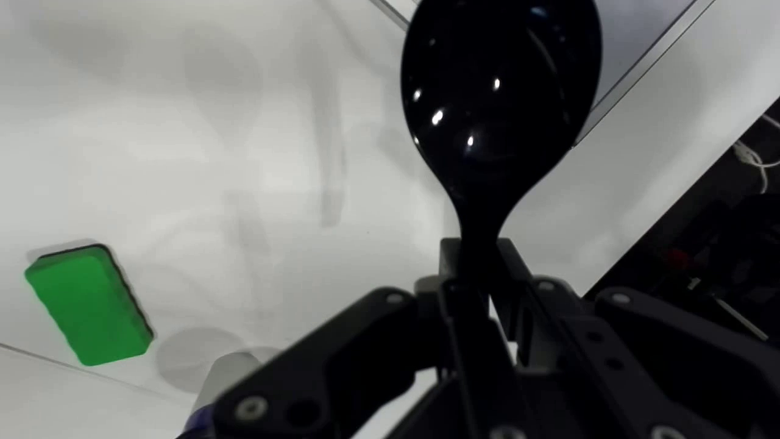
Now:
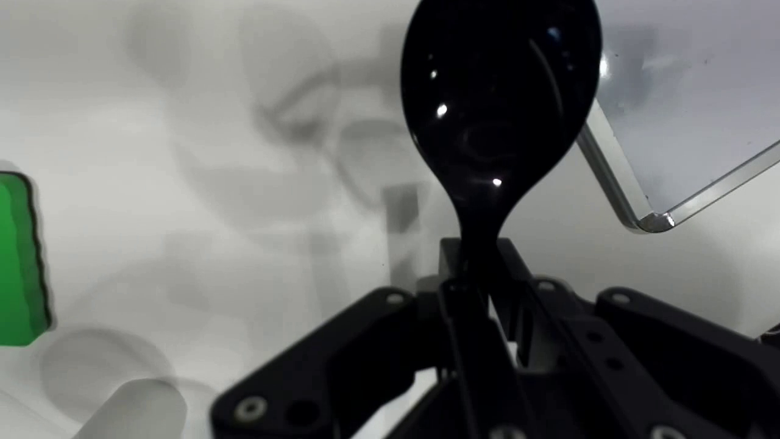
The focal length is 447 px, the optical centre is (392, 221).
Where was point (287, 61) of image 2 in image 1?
[251, 113]
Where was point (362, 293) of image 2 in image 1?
[359, 256]
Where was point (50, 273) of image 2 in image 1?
[141, 302]
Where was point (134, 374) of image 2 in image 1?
[219, 352]
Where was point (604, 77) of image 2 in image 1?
hidden
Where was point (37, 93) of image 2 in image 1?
[90, 188]
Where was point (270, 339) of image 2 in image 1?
[304, 305]
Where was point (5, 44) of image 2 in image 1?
[58, 162]
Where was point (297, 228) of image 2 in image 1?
[297, 225]
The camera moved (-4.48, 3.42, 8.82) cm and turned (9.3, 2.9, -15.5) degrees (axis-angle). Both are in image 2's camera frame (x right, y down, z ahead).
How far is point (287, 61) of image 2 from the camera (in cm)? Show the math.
Same point in image 1: (251, 113)
Lens distortion: small
Corrected for the turn = (251, 113) rotated by (-9.3, -2.9, 15.5) degrees = (255, 150)
Parallax in y = 150 - 61 = 89 px
Pixels from centre = 150 - 221 = -71 px
Depth = (focal length · move down - pixels from centre · move ahead) / parallax = (447 · 3.42 - (-71) · 8.82) / 89 = (1528.74 - (-626.22)) / 89 = 2154.96 / 89 = 24.2 cm
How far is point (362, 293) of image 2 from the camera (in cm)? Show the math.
Same point in image 1: (359, 256)
Lens distortion: small
Corrected for the turn = (359, 256) rotated by (-9.3, -2.9, 15.5) degrees = (317, 316)
Parallax in x = 317 - 362 = -45 px
Pixels from centre = 317 - 392 = -75 px
Depth = (focal length · move right - pixels from centre · move ahead) / parallax = (447 · (-4.48) - (-75) · 8.82) / (-45) = (-2002.56 - (-661.5)) / (-45) = -1341.06 / (-45) = 29.8 cm
